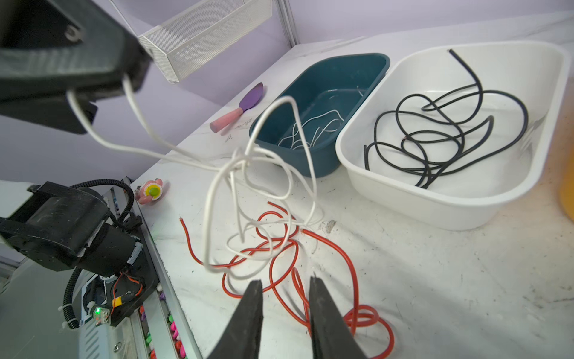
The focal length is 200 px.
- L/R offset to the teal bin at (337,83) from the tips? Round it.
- 5 in right
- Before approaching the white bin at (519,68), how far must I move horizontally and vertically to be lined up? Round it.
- 11 in right, 3 in up
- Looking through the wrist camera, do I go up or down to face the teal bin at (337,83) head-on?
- up
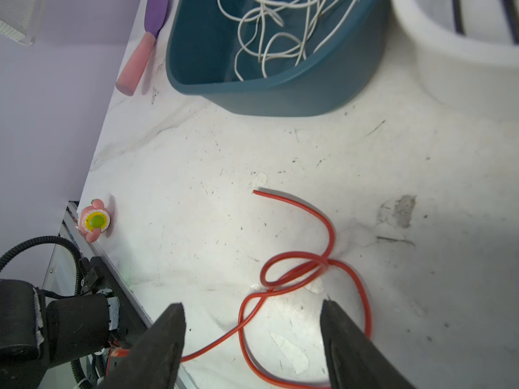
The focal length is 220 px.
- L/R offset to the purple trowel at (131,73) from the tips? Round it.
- 7 in left
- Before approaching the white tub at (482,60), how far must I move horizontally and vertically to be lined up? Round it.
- 3 in right, 4 in up
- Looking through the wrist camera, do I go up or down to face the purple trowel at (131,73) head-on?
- up
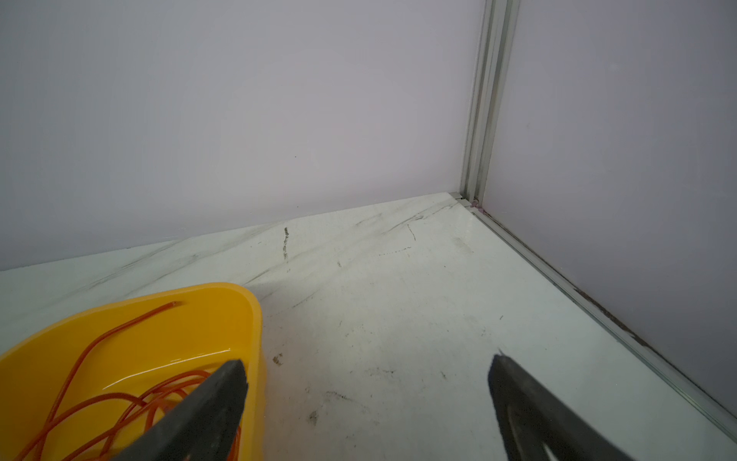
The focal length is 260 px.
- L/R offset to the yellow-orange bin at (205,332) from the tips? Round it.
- 5 in left
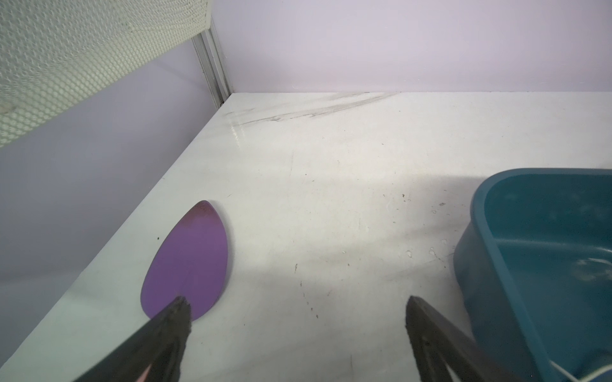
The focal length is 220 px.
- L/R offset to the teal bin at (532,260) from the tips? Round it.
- 7 in right
